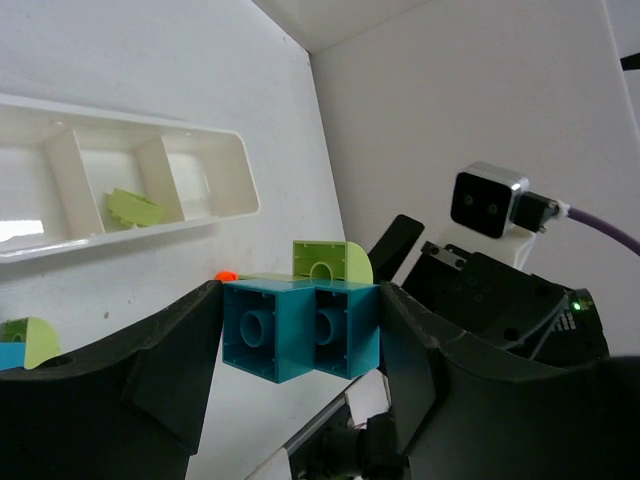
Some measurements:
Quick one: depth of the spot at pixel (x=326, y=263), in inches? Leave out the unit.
6.7
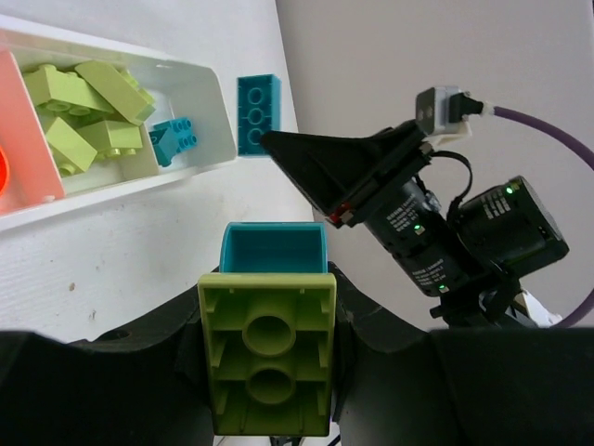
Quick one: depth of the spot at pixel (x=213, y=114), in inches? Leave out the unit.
14.6
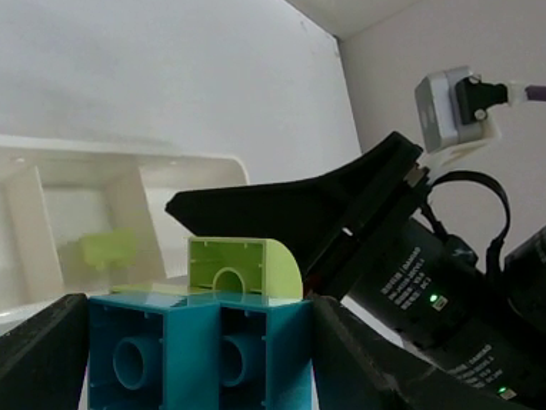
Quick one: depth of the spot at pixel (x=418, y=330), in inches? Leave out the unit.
11.3
